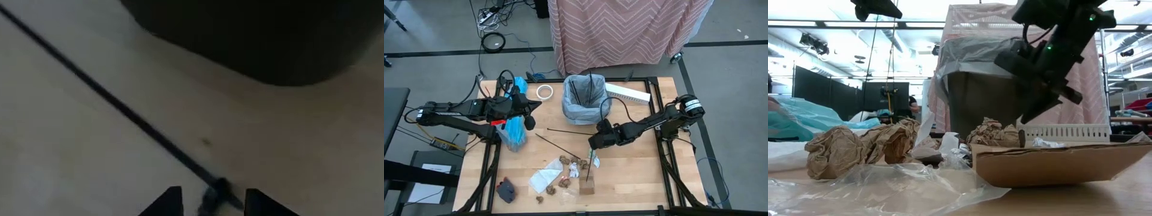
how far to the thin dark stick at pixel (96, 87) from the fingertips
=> 11.4 cm
